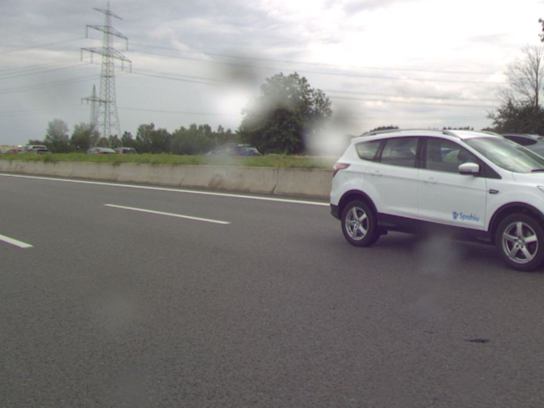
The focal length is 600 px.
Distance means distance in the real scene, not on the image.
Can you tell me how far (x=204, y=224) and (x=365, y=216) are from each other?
4419 millimetres

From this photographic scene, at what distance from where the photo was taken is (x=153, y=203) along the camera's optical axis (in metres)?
17.3

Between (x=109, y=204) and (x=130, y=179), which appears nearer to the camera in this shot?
(x=109, y=204)

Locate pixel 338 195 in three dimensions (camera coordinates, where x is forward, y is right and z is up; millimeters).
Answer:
(8982, 1008, 118)

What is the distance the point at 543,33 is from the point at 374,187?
5871 centimetres

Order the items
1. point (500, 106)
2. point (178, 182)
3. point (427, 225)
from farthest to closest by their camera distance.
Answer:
1. point (500, 106)
2. point (178, 182)
3. point (427, 225)

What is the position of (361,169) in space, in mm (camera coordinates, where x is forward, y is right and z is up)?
(8724, 1316, 487)

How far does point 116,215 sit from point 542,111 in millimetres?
60466

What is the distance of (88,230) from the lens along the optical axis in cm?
1192

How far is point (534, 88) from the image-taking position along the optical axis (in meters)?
62.2

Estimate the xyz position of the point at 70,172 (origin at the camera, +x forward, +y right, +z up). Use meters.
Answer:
(33.88, -10.35, 1.73)

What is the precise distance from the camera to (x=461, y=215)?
323 inches

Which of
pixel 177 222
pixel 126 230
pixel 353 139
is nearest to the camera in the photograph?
pixel 353 139

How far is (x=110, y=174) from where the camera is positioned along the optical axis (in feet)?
97.3

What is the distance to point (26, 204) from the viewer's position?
1825 centimetres

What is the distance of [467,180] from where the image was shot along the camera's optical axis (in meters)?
8.40

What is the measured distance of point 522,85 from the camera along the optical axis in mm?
62783

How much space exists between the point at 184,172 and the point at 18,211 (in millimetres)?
8402

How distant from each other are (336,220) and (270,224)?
1766 mm

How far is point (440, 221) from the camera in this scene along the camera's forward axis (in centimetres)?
804

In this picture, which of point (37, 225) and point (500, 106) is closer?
point (37, 225)

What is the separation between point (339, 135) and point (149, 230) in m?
4.18
